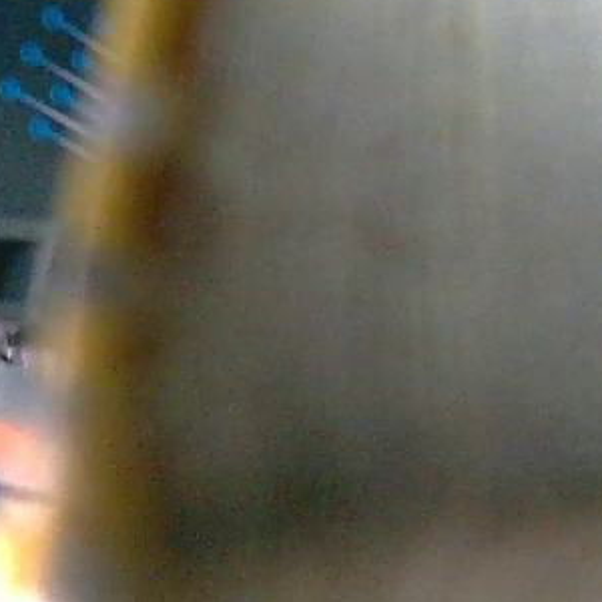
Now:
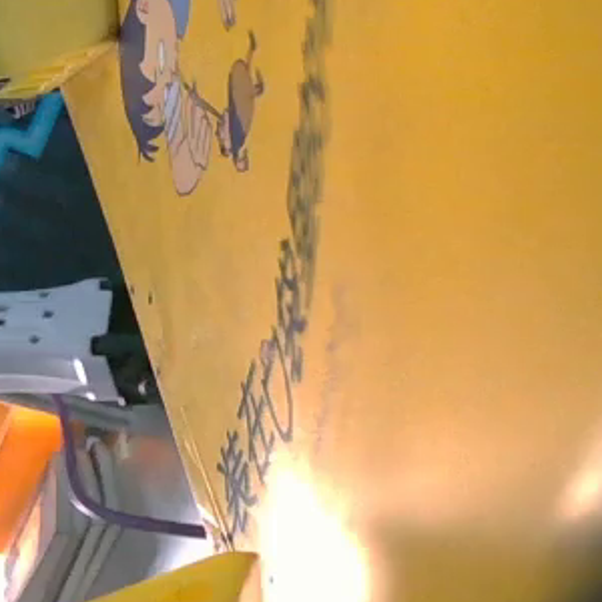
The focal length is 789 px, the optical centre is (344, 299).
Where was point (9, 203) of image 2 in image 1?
out of view
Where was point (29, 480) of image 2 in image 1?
out of view
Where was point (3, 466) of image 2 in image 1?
out of view
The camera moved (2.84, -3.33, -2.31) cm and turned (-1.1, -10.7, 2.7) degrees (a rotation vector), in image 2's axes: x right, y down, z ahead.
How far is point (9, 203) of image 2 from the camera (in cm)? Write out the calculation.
Match in image 1: out of view, so can't triangulate
Estimated depth ~ 74.6 cm
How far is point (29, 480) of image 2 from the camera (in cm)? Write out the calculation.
Match in image 1: out of view, so can't triangulate
Estimated depth ~ 88.6 cm
